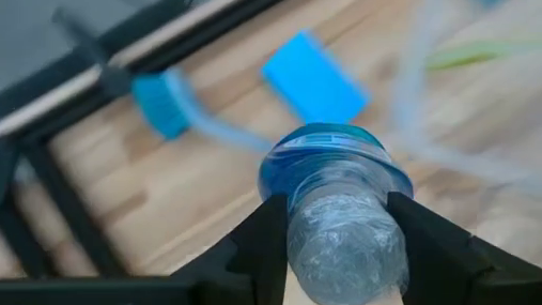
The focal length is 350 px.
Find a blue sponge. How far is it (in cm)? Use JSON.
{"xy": [323, 95], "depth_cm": 36.2}
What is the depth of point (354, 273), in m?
0.084
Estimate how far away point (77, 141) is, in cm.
35.3
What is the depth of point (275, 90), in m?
0.369
